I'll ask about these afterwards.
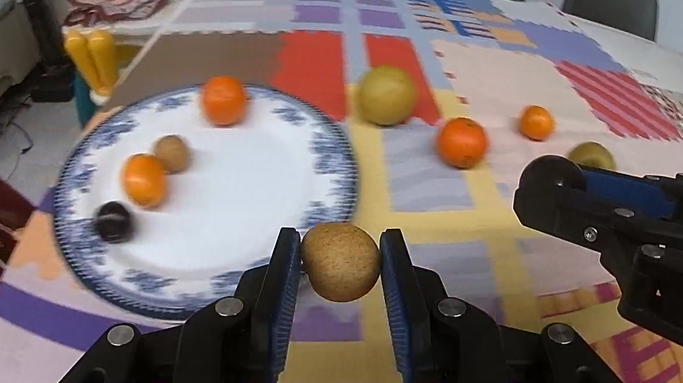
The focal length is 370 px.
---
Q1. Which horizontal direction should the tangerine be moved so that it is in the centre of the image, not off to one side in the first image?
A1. left

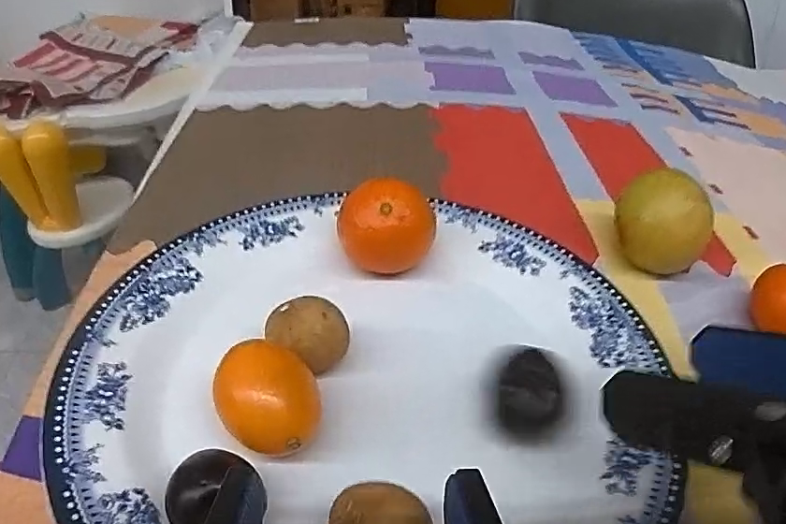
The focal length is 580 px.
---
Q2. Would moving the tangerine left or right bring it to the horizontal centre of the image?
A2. right

